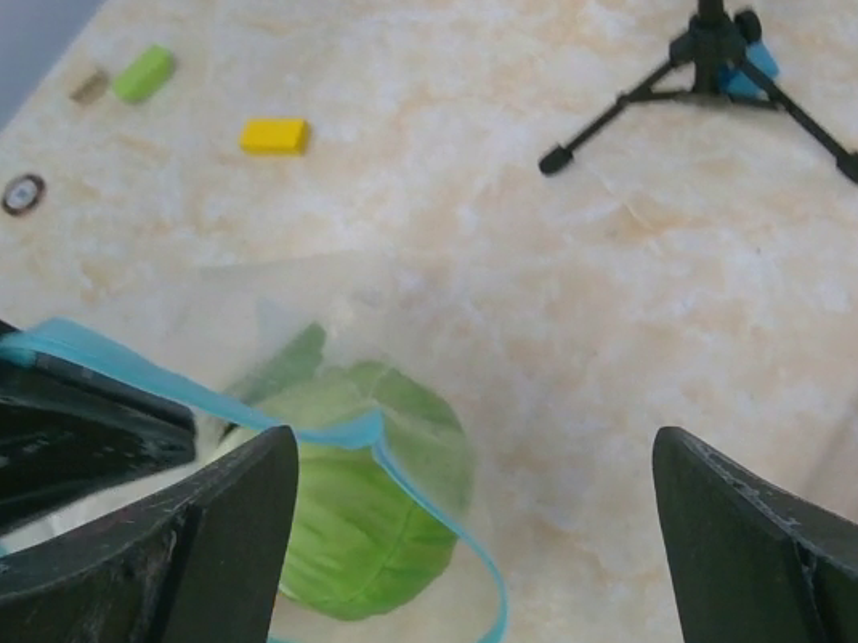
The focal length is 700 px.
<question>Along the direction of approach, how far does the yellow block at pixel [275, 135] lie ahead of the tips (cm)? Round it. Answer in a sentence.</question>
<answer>The fingertips would draw even with the yellow block at pixel [275, 135] after a forward move of 37 centimeters.</answer>
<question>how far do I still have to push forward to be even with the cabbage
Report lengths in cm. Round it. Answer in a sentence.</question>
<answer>The cabbage lies ahead of the gripper tips, along the gripper axis, by 2 centimeters.</answer>
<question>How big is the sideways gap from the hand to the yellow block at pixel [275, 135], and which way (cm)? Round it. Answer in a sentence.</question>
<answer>Lining my fingers up with the yellow block at pixel [275, 135] takes a sideways move of 16 centimeters to the left.</answer>
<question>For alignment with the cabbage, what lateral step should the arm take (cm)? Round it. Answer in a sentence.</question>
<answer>The left/right gap between the gripper fingers and the cabbage measures 4 centimeters to the left.</answer>
